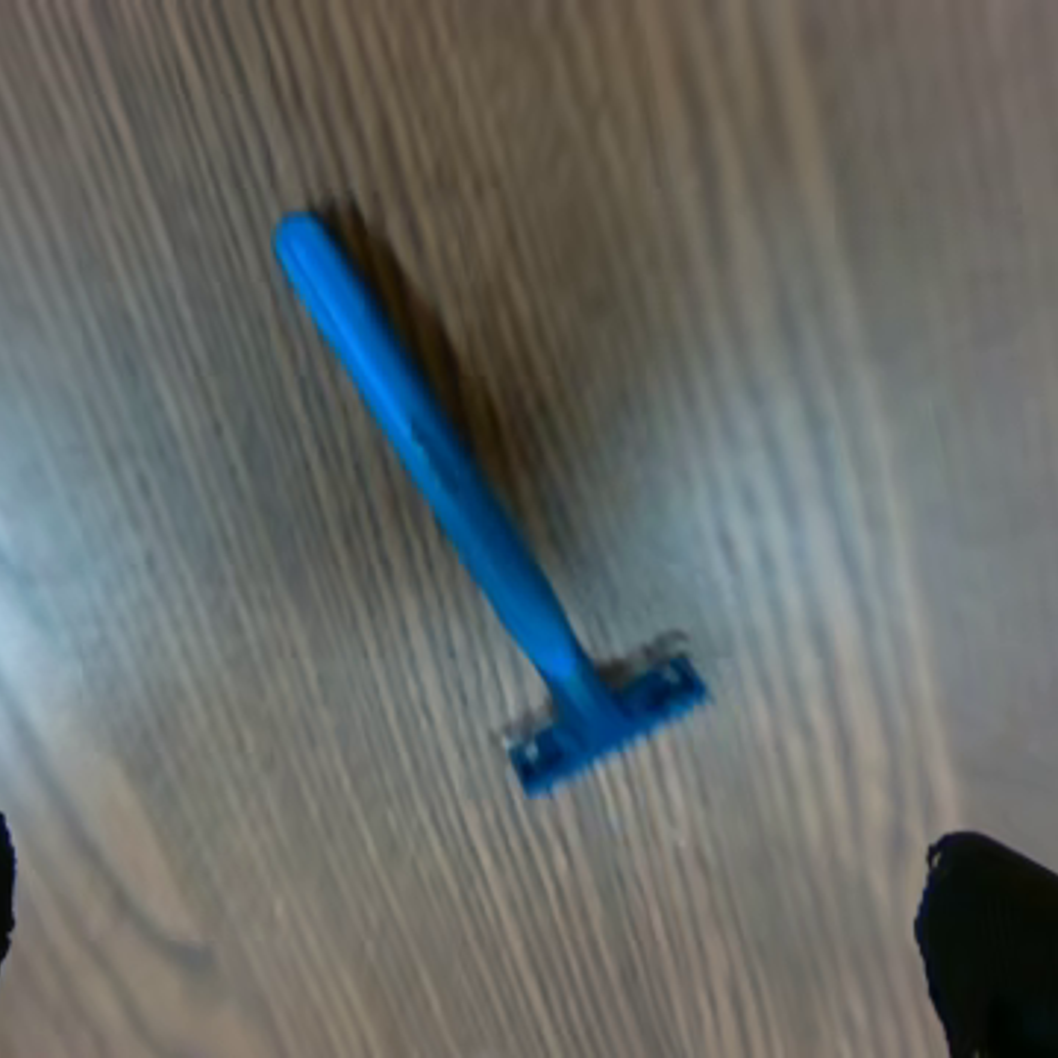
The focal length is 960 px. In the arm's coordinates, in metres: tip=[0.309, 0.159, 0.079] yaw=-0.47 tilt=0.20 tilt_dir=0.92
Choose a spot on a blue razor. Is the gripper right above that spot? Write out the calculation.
Blue razor: at (606, 709)
Where the gripper would land: (440, 584)
Error right in the image ≈ 0.031 m
Error up in the image ≈ -0.021 m
Image right, in the arm's axes = (cos(yaw), sin(yaw)) = (cos(-0.47), sin(-0.47)) = (0.892, -0.453)
Image up, in the arm's axes = (-sin(yaw), cos(yaw)) = (0.453, 0.892)
Move = error right × image right + error up × image up = 0.031 × (0.892, -0.453) + (-0.021) × (0.453, 0.892) = (0.018, -0.033) m
New position = tip + move = (0.309, 0.159) + (0.018, -0.033) = (0.327, 0.126) m
Length of the move = √(0.018² + (-0.033)²) = 0.038 m
Lined up (within 0.02 m)? 0.038 ≥ 0.02, so no
